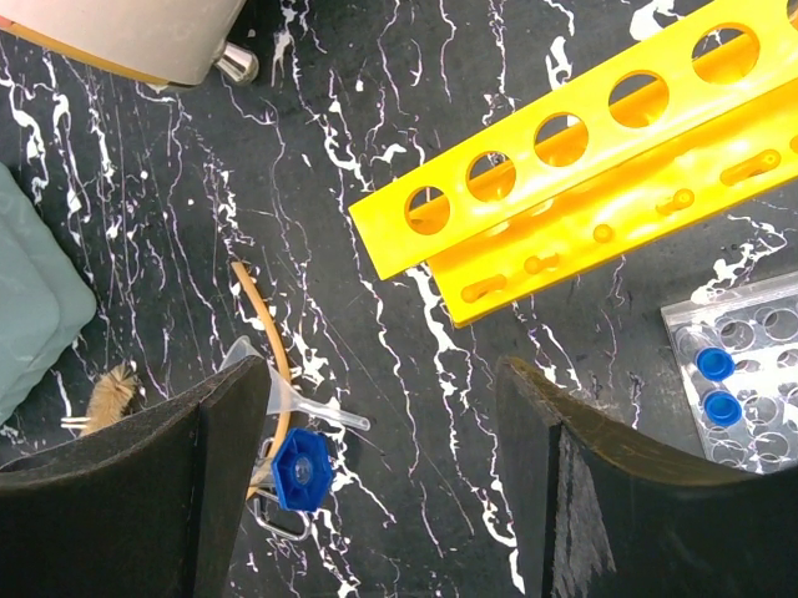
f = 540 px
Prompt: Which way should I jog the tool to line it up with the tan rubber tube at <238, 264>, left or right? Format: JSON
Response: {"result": "left"}

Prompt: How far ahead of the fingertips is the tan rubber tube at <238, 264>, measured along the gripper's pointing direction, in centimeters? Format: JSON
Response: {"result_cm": 18.9}

